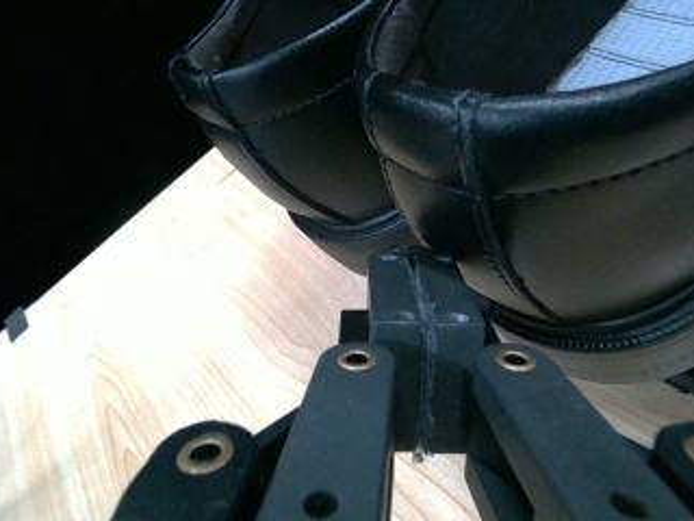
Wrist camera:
From the viewpoint of this photo, the black shoes located at 584,205 is 8 centimeters away.
Seen from the camera, the spot at pixel 261,174 lies at a depth of 13 centimeters.
The depth of the spot at pixel 57,344 is 44 centimeters.
